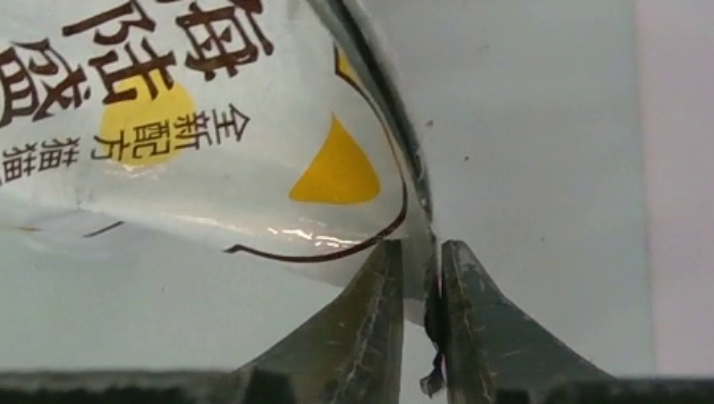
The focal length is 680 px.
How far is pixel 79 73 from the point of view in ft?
0.551

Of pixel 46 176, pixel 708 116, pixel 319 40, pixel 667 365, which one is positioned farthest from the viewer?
pixel 667 365

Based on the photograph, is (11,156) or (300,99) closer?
(300,99)

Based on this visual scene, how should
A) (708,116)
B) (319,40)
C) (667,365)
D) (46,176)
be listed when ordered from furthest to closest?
(667,365) → (708,116) → (46,176) → (319,40)

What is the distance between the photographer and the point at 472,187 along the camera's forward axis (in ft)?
1.745

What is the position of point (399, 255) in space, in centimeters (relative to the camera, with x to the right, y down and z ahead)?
(0.9, 1.1, 13.7)

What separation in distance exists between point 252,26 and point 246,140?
2.6cm

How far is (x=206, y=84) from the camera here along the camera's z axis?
160 millimetres

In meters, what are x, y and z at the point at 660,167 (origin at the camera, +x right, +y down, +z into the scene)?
(0.324, -0.037, 0.697)

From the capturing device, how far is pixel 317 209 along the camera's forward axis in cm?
16.2

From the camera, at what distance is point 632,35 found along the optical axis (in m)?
0.671

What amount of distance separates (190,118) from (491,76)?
0.412 m

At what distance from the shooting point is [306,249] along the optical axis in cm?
16.5

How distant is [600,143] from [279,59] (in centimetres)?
55.2

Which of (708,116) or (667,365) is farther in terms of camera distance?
(667,365)

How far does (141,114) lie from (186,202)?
23mm

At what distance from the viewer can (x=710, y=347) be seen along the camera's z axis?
692mm

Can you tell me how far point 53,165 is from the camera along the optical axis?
0.175 metres

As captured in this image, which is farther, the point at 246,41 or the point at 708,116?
the point at 708,116

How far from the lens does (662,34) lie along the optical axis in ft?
2.188

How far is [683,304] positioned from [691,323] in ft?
0.070

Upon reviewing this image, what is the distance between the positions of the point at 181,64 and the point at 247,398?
134 millimetres

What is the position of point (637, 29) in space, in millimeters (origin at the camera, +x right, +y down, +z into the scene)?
(292, -180, 677)
